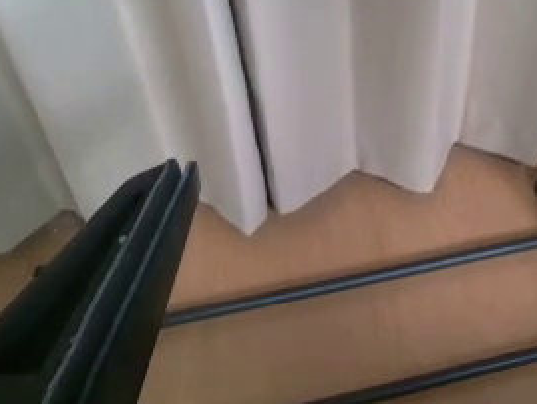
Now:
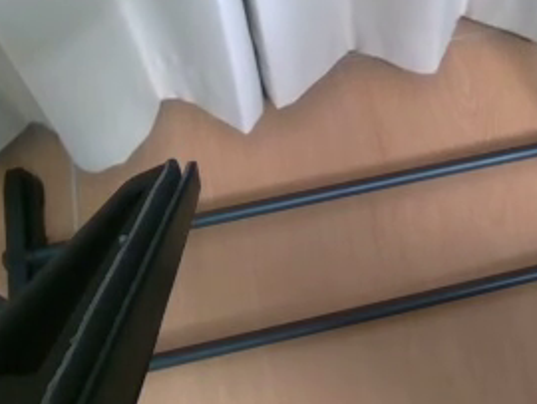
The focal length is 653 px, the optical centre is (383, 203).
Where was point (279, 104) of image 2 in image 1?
[283, 210]
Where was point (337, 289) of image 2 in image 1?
[338, 375]
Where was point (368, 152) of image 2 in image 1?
[367, 250]
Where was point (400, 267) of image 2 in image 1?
[398, 355]
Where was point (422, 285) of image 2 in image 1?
[419, 371]
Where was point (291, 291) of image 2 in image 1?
[294, 378]
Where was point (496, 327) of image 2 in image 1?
out of view
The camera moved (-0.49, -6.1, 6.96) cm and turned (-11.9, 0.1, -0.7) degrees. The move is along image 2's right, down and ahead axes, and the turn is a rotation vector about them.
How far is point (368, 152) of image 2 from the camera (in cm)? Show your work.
Same point in image 1: (367, 250)
Lens distortion: small
With the camera's turn undone = (367, 250) rotated by (11.9, -0.1, 0.7) degrees = (366, 114)
Shift in y = 114 − 152 = -38 px
Pixels from centre = 114 − 203 = -89 px
Depth = (focal length × move down − pixels from centre × move ahead) ÷ shift = (653 × (-6.1) − (-89) × 6.96) ÷ (-38) = (-3983.3 − (-619.44)) ÷ (-38) = -3363.86 ÷ (-38) = 88.5 cm
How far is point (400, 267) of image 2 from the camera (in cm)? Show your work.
Same point in image 1: (398, 355)
Lens distortion: small
With the camera's turn undone = (398, 355) rotated by (11.9, -0.1, 0.7) degrees = (395, 217)
Shift in y = 217 − 267 = -50 px
Pixels from centre = 217 − 203 = 14 px
Depth = (focal length × move down − pixels from centre × move ahead) ÷ shift = (653 × (-6.1) − 14 × 6.96) ÷ (-50) = (-3983.3 − 97.44) ÷ (-50) = -4080.74 ÷ (-50) = 81.6 cm
